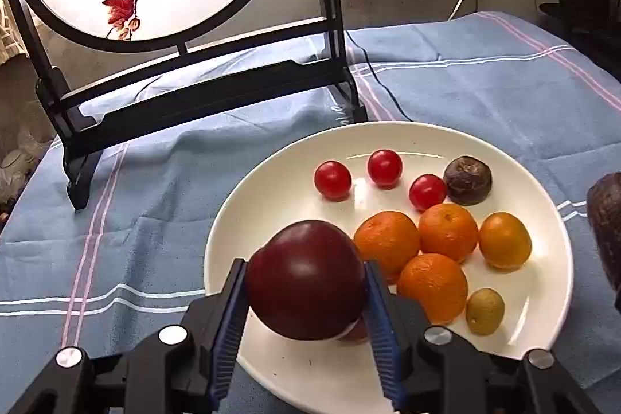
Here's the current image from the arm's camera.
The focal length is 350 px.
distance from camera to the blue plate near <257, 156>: Not in view.
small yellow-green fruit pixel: <485, 310>
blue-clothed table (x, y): <510, 81>
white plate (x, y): <252, 207>
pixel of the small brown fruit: <467, 180>
